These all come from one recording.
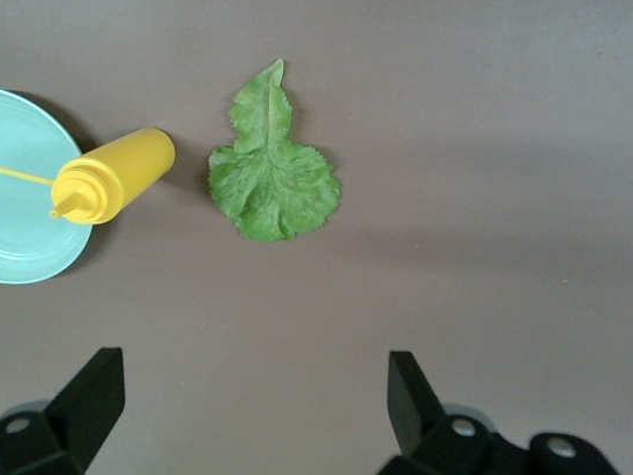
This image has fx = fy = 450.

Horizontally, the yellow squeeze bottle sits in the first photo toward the left.
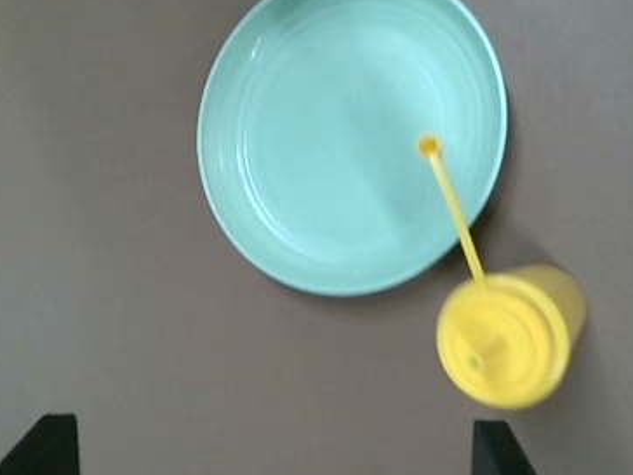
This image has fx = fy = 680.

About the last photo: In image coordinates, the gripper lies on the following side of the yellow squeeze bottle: left.
